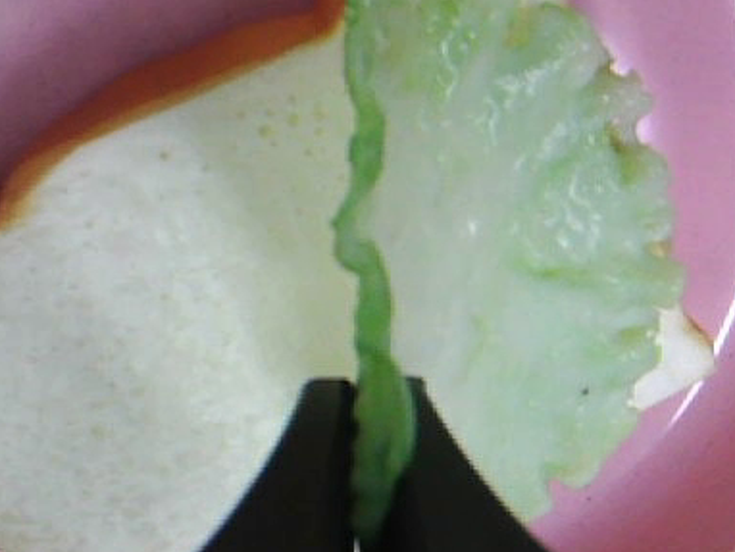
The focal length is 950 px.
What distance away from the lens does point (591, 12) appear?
173 millimetres

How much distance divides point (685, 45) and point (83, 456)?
13.3 cm

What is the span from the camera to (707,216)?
0.197 meters

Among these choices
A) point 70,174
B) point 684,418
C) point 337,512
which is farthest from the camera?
point 684,418

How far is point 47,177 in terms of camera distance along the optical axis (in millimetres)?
144

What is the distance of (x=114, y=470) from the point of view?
0.548 ft

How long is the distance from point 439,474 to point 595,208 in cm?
7.9

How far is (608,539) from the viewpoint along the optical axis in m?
0.219

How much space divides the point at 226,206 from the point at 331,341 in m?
0.031

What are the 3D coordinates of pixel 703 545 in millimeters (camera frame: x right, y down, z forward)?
(72, 57, 211)

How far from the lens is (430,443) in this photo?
0.329ft

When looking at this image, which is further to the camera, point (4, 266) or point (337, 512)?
point (4, 266)

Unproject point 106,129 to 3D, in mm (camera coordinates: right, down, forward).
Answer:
(-40, -22, 144)

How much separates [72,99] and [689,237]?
126 millimetres

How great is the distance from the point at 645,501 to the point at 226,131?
13.1 cm

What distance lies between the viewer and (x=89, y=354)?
15.6 centimetres

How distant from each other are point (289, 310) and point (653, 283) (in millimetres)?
65

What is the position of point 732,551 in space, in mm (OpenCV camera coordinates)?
(76, 57, 207)

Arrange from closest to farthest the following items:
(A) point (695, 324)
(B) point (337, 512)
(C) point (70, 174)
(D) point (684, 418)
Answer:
(B) point (337, 512) → (C) point (70, 174) → (A) point (695, 324) → (D) point (684, 418)

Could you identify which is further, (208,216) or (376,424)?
(208,216)

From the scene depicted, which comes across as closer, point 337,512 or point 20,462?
point 337,512

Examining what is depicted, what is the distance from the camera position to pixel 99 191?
146 millimetres

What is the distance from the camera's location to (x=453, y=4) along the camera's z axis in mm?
143
